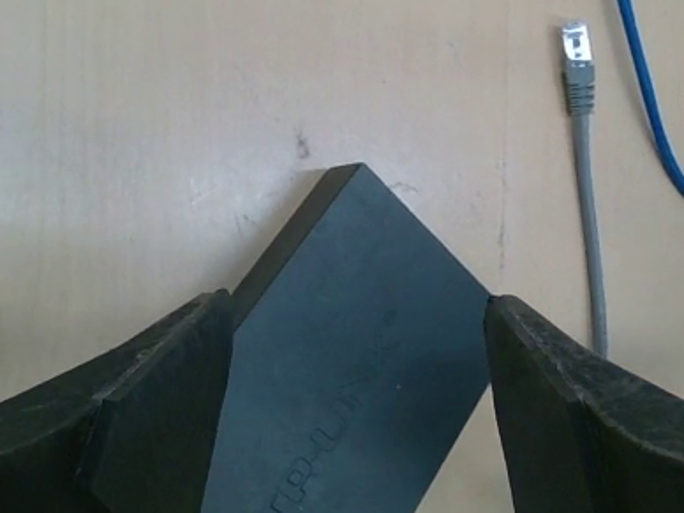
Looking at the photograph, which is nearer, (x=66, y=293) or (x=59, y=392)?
(x=59, y=392)

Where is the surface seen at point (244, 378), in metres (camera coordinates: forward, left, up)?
(0.223, 0.031, -0.038)

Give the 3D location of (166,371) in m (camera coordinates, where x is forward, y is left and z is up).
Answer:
(0.111, 0.028, -0.018)

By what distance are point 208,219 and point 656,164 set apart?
0.802 ft

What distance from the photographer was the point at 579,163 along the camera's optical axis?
1.060 feet

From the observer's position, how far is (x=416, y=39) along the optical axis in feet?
0.917

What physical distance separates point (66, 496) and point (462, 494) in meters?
0.244

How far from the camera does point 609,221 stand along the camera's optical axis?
337 mm

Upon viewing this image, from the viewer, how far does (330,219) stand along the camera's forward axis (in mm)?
235

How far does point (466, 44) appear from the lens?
0.957 feet

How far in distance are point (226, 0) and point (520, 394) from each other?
0.599ft

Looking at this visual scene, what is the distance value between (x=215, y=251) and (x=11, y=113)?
0.076 m

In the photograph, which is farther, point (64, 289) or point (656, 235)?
point (656, 235)

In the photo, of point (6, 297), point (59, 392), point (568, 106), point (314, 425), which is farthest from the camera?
point (568, 106)

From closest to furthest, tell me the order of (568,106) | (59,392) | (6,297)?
(59,392) → (6,297) → (568,106)

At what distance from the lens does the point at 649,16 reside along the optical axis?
1.151 ft

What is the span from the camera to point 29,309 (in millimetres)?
214

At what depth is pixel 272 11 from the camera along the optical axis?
0.816 feet

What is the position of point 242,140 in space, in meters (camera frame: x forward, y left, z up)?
(0.245, 0.035, 0.041)

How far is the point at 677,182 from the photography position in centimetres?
35.9

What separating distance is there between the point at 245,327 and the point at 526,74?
0.585 ft

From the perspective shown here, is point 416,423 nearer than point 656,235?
Yes

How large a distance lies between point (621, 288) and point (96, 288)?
0.250m
